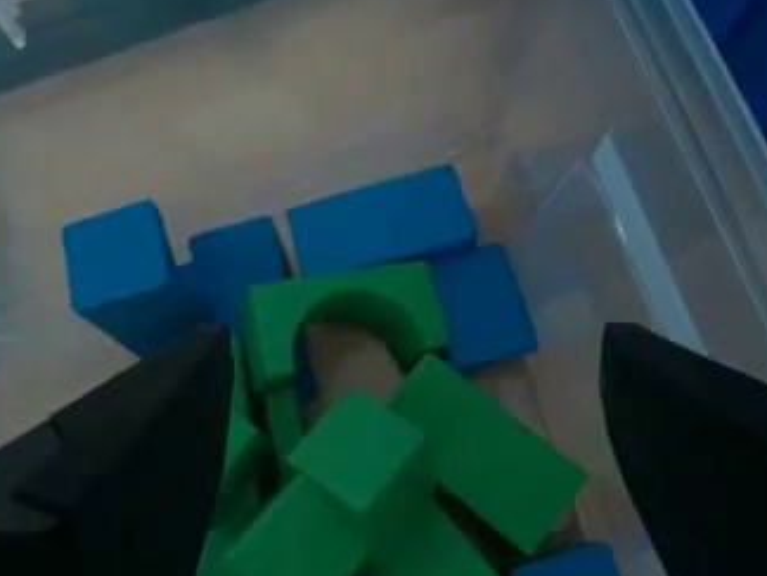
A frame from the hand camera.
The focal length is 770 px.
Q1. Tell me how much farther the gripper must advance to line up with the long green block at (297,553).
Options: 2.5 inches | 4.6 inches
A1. 2.5 inches

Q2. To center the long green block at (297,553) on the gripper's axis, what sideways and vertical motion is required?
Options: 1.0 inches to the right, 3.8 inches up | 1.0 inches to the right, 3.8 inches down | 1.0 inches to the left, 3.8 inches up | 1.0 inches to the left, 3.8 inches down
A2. 1.0 inches to the left, 3.8 inches down

